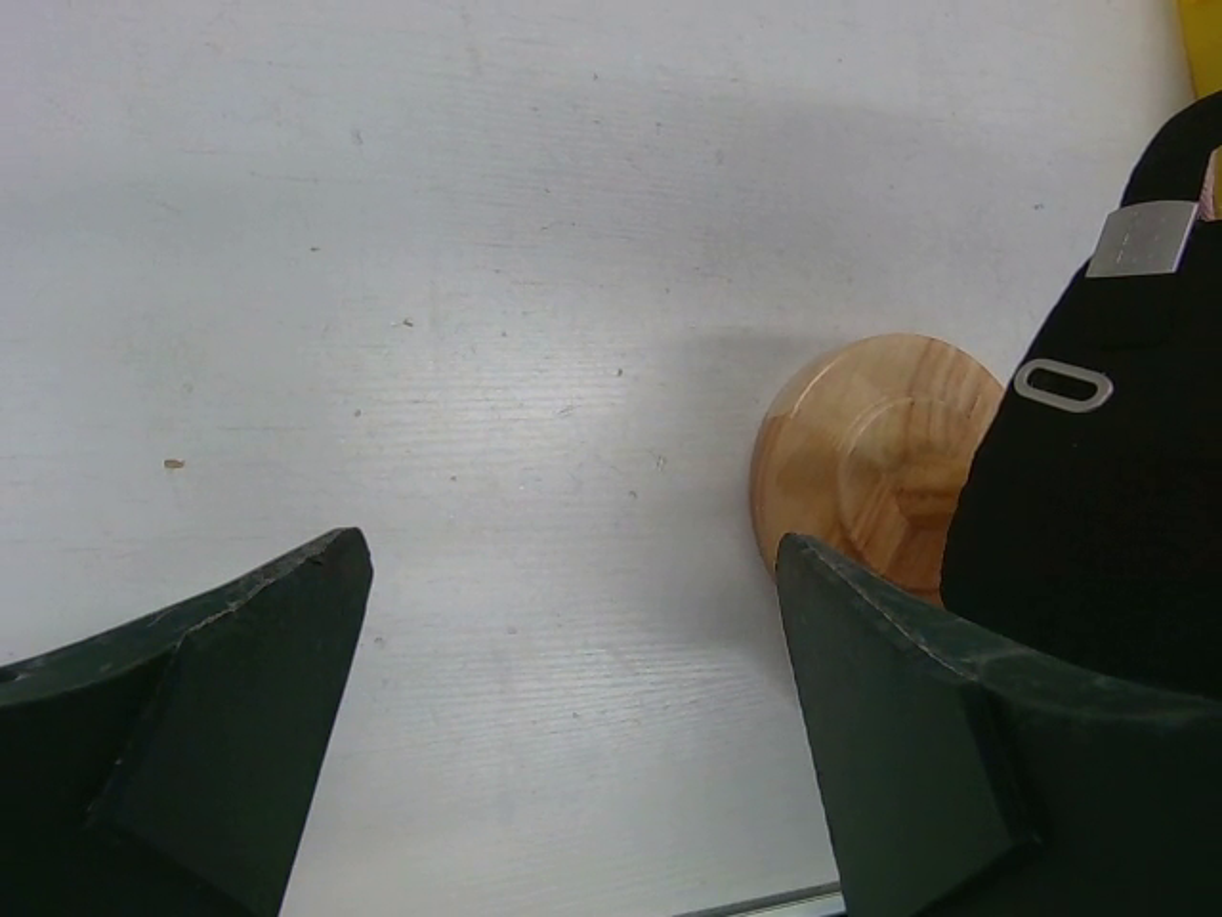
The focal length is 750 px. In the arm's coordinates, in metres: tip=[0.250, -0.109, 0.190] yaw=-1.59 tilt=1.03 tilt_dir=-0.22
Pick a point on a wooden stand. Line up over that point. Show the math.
Wooden stand: pixel (871, 434)
Where the gripper would land: (456, 550)
Offset right in the picture ≈ 0.184 m
Offset up in the picture ≈ 0.055 m
Picture right, in the arm's axes = (cos(yaw), sin(yaw)) = (cos(-1.59), sin(-1.59)) = (-0.019, -1.000)
Picture up, in the arm's axes = (-sin(yaw), cos(yaw)) = (1.000, -0.019)
Move = offset right × picture right + offset up × picture up = 0.184 × (-0.019, -1.000) + 0.055 × (1.000, -0.019) = (0.052, -0.185) m
New position = tip + move = (0.250, -0.109) + (0.052, -0.185) = (0.302, -0.294) m
Length of the move = √(0.052² + (-0.185)²) = 0.192 m
Lined up before moving (within 0.02 m)? 0.192 ≥ 0.02, so no
